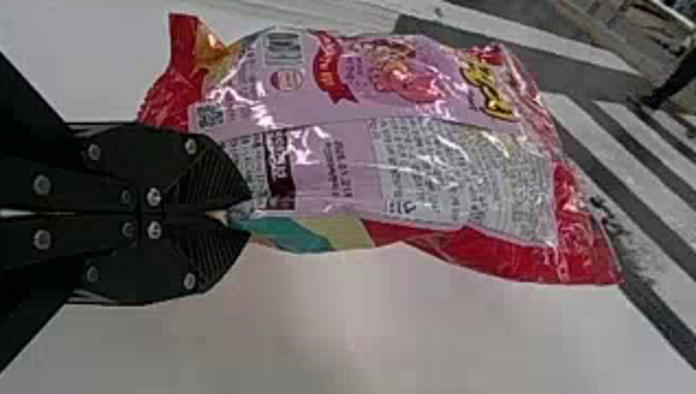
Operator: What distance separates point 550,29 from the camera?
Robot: 528.7 cm
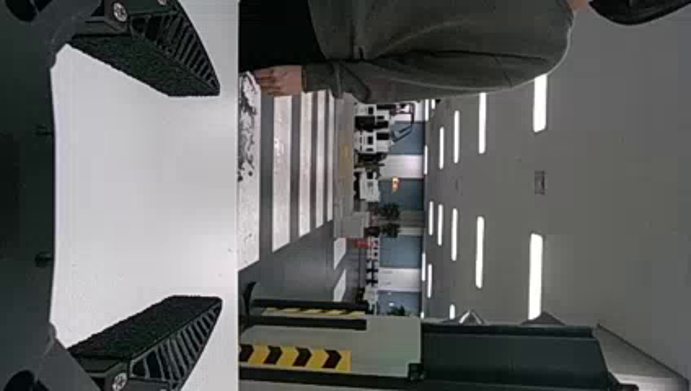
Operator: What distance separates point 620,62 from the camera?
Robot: 260.4 cm
